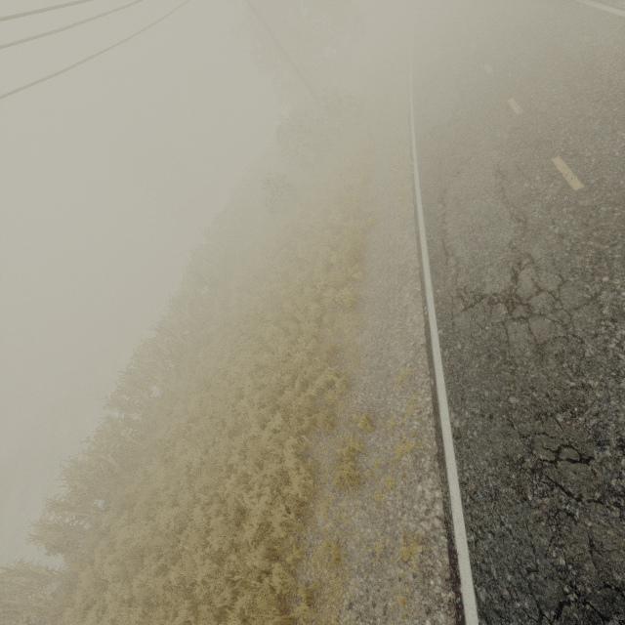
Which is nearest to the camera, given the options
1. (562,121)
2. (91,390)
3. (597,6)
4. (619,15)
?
(562,121)

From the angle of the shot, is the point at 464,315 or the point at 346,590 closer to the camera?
the point at 346,590

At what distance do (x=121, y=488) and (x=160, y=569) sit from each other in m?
5.01

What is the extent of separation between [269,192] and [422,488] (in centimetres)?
1951

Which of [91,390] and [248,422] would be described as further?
[91,390]

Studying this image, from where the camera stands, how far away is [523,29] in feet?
46.8

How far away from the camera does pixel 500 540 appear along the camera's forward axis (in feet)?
14.5

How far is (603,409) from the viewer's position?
4516 mm

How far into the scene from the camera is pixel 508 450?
16.3ft

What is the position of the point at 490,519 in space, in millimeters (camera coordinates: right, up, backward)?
(2635, -3054, -4621)

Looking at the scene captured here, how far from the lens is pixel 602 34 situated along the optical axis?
10297 mm

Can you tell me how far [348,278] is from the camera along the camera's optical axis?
446 inches

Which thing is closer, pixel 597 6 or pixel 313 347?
pixel 313 347

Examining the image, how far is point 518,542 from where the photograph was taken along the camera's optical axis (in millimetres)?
4277

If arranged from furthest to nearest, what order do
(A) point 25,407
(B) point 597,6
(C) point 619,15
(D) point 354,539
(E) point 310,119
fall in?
(A) point 25,407, (E) point 310,119, (B) point 597,6, (C) point 619,15, (D) point 354,539

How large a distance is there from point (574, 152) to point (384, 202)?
642 cm

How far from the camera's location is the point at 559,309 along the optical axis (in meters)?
5.76

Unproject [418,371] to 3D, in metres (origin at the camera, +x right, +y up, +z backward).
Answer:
(2.41, -1.34, -7.10)

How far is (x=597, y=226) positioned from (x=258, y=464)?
964 centimetres

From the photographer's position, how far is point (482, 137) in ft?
35.8
